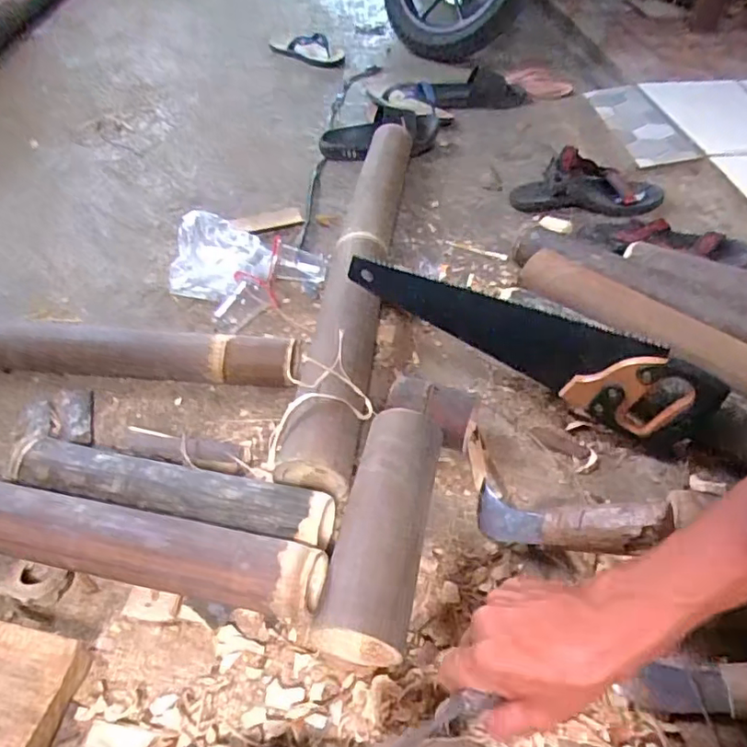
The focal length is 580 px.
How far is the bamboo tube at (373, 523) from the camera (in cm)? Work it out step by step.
Opposite edges: (421, 412), (351, 663)
Actual size ≈ 25.5 cm
Apparent size = √((421 - 351)² + (663 - 412)²) = 261 px
Depth = focal length · actual size / apparent size = 580 · 25.5 / 261 = 56.7 cm
